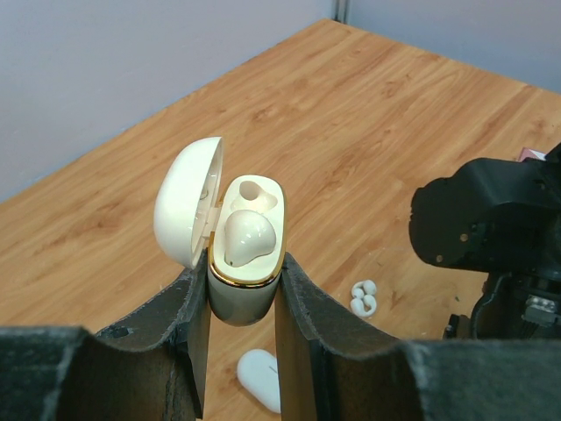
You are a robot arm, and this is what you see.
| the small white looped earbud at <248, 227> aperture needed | 15 millimeters |
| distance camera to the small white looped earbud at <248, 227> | 107 millimeters |
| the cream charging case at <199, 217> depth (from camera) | 108 millimeters |
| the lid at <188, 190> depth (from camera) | 104 millimeters |
